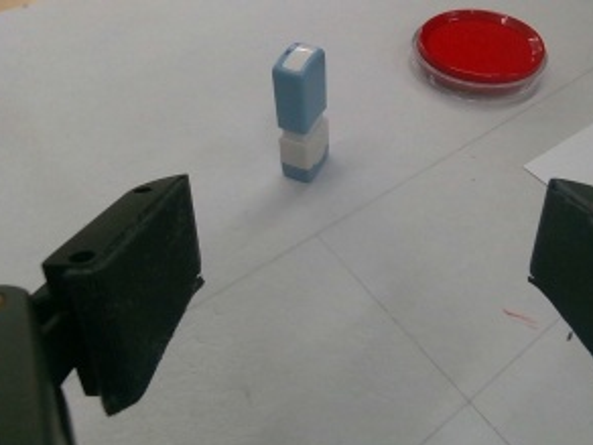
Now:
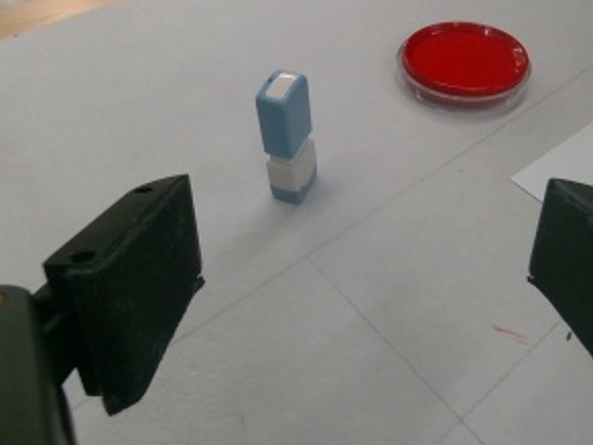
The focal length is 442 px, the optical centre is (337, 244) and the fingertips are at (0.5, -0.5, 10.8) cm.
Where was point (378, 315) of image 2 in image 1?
[388, 296]
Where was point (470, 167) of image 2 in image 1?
[483, 153]
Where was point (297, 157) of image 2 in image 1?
[311, 133]
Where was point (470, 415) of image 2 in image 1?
[478, 397]
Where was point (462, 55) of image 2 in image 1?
[477, 43]
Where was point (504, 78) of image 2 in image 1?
[520, 66]
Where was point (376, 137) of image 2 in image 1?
[389, 120]
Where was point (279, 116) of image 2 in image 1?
[296, 88]
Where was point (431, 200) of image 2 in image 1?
[443, 184]
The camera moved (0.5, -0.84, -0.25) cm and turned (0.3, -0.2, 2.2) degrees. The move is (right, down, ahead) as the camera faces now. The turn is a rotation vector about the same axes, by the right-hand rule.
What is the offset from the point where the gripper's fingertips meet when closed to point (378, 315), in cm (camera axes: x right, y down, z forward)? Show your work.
Same point in image 1: (388, 296)
Lens distortion: small
Without the rotation = (388, 296) rotated by (-0.3, 0.2, -2.2) degrees = (392, 296)
Disparity in y = 296 - 315 = -19 px
Pixels from centre = 296 - 244 = 52 px
Depth = (focal length * move down - pixels from centre * move ahead) / disparity = (442 * (-0.84) - 52 * (-0.25)) / (-19) = (-371.28 - (-13)) / (-19) = -358.28 / (-19) = 18.9 cm
Right of the camera = (x - centre x) * depth / focal length = (378 - 337) * 18.9 / 442 = 1.8 cm
Down from the camera = (y - centre y) * depth / focal length = (315 - 244) * 18.9 / 442 = 3.0 cm
Offset = (right, down, depth) - fingertips = (1.8, 3.0, 18.9) - (0.5, -0.5, 10.8) = (1.3, 3.5, 8.1) cm
If I closed now, would that point be between the fingertips? no
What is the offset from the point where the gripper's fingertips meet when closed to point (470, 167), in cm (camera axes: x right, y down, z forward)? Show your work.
Same point in image 1: (483, 153)
Lens distortion: small
Without the rotation = (483, 153) rotated by (-0.3, 0.2, -2.2) degrees = (481, 150)
Disparity in y = 150 - 167 = -17 px
Pixels from centre = 150 - 244 = -94 px
Depth = (focal length * move down - pixels from centre * move ahead) / disparity = (442 * (-0.84) - (-94) * (-0.25)) / (-17) = (-371.28 - 23.5) / (-17) = -394.78 / (-17) = 23.2 cm
Right of the camera = (x - centre x) * depth / focal length = (470 - 337) * 23.2 / 442 = 7.0 cm
Down from the camera = (y - centre y) * depth / focal length = (167 - 244) * 23.2 / 442 = -4.0 cm
Offset = (right, down, depth) - fingertips = (7.0, -4.0, 23.2) - (0.5, -0.5, 10.8) = (6.5, -3.5, 12.4) cm
If I closed now, would that point be between the fingertips? no
